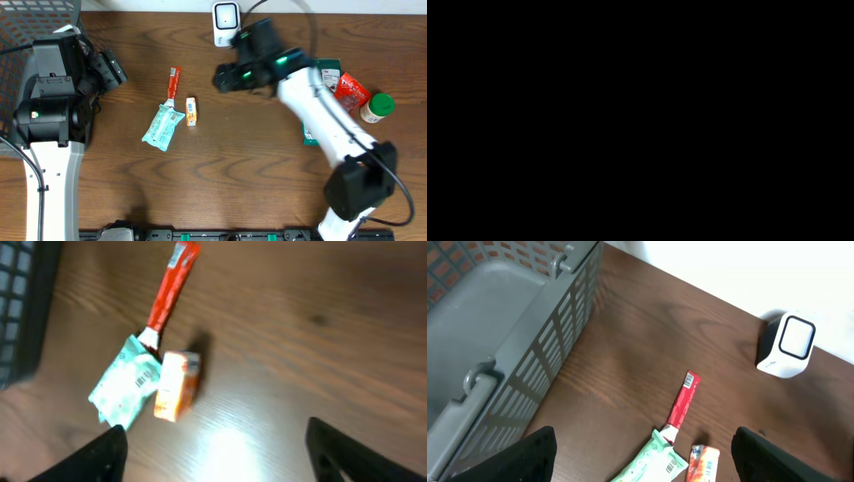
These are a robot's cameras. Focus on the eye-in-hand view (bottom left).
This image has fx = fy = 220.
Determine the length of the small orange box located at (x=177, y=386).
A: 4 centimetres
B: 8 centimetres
B: 8 centimetres
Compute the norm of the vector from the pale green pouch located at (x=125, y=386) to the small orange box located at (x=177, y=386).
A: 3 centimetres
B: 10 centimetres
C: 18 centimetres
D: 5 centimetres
B: 10 centimetres
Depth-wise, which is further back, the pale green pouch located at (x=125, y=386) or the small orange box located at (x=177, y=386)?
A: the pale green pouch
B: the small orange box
A: the pale green pouch
